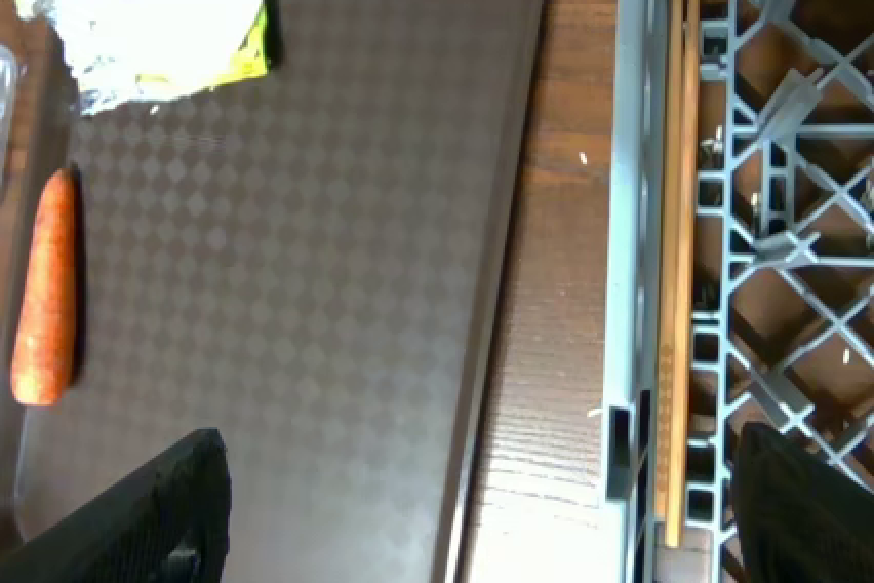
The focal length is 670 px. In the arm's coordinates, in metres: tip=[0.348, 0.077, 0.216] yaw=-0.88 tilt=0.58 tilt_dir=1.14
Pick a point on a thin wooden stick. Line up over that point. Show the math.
Thin wooden stick: at (667, 325)
Where the gripper would land: (617, 355)
Offset right in the image: about 0.023 m
Offset up in the image: about 0.015 m
Image right, in the arm's axes = (cos(yaw), sin(yaw)) = (cos(-0.88), sin(-0.88)) = (0.637, -0.771)
Image up, in the arm's axes = (-sin(yaw), cos(yaw)) = (0.771, 0.637)
Move = offset right * image right + offset up * image up = 0.023 * (0.637, -0.771) + 0.015 * (0.771, 0.637) = (0.026, -0.008) m
Target = tip + move = (0.348, 0.077) + (0.026, -0.008) = (0.374, 0.069) m
Length of the move = sqrt(0.026^2 + (-0.008)^2) = 0.027 m
Lined up to begin with (within 0.02 m)? 0.027 >= 0.02, so no
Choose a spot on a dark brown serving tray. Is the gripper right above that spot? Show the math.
Dark brown serving tray: at (298, 200)
Where the gripper would land: (617, 355)
Offset right in the image: about -0.169 m
Offset up in the image: about 0.078 m
Image right, in the arm's axes = (cos(yaw), sin(yaw)) = (cos(-0.88), sin(-0.88)) = (0.637, -0.771)
Image up, in the arm's axes = (-sin(yaw), cos(yaw)) = (0.771, 0.637)
Move = offset right * image right + offset up * image up = -0.169 * (0.637, -0.771) + 0.078 * (0.771, 0.637) = (-0.048, 0.180) m
Target = tip + move = (0.348, 0.077) + (-0.048, 0.180) = (0.300, 0.257) m
Length of the move = sqrt((-0.048)^2 + 0.180^2) = 0.186 m
Lined up (within 0.02 m)? 0.186 >= 0.02, so no
